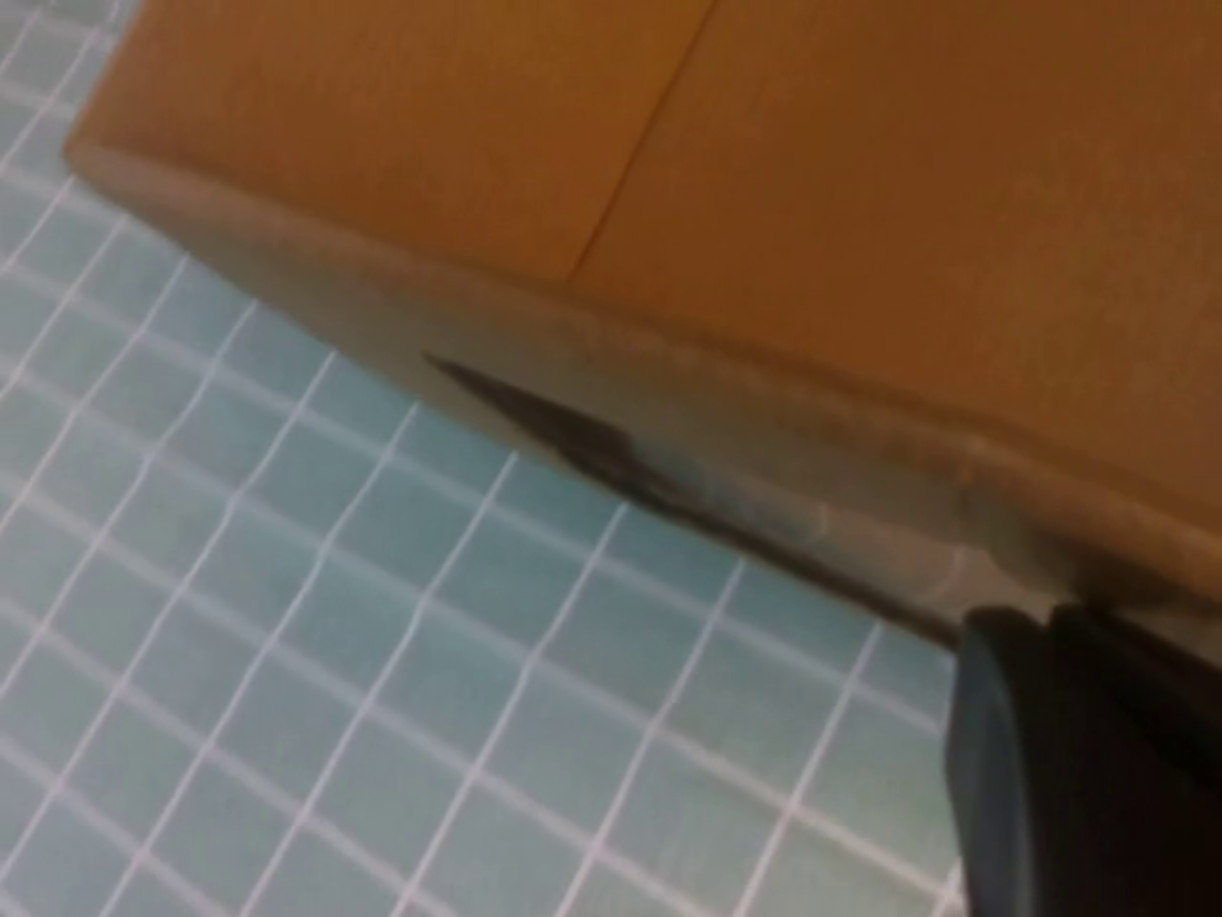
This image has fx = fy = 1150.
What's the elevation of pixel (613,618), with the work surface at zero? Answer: 0.0 centimetres.
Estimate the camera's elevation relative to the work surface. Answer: 35.2 centimetres.
